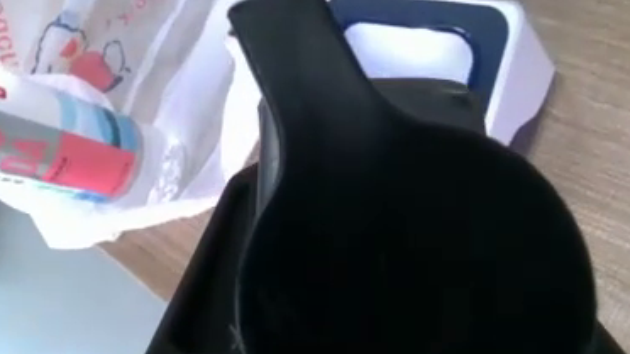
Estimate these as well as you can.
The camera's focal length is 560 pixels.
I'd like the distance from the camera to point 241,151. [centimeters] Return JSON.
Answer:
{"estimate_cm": 30}
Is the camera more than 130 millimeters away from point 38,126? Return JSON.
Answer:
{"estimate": true}
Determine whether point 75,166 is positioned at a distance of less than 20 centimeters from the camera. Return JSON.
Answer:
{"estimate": false}
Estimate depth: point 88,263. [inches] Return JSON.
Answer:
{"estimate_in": 61}
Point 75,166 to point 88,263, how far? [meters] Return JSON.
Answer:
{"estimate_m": 1.39}
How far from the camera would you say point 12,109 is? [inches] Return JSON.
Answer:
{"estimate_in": 10}
